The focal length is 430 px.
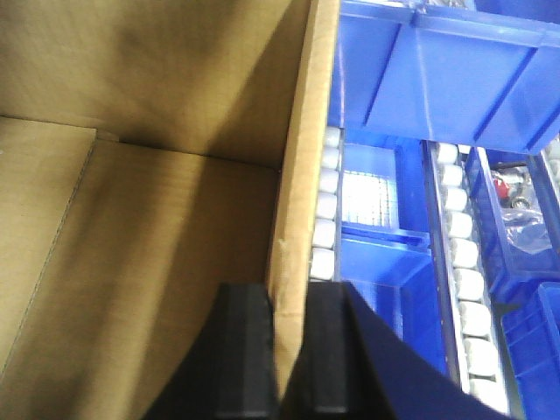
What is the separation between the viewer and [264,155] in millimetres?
338

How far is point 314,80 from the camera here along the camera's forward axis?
0.150 meters

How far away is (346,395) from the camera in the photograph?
2.98 inches

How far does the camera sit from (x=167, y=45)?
249mm

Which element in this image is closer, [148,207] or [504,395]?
[148,207]

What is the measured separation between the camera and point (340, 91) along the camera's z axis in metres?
0.511

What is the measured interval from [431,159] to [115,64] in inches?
15.92

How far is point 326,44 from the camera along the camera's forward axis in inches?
6.33

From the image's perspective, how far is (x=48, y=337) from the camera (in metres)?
0.263

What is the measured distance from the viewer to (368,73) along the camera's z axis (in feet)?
1.621

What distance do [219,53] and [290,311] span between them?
0.180 meters

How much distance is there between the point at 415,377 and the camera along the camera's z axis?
0.234ft

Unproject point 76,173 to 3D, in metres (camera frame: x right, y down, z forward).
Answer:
(-0.146, -0.015, 0.315)

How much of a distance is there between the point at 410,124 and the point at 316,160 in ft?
1.447

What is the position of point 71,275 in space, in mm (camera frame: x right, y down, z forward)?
(-133, 52, 280)

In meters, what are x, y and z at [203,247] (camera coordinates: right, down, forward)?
(-0.051, 0.036, 0.295)

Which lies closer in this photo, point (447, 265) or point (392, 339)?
point (392, 339)

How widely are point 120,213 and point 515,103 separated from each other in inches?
17.75

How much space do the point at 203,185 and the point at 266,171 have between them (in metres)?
0.056

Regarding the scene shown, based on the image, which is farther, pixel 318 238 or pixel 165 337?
pixel 318 238

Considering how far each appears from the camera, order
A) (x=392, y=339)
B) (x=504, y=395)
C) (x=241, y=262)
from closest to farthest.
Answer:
1. (x=392, y=339)
2. (x=241, y=262)
3. (x=504, y=395)

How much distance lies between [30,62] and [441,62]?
36.8 centimetres

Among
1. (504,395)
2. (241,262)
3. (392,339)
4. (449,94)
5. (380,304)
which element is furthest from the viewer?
(380,304)
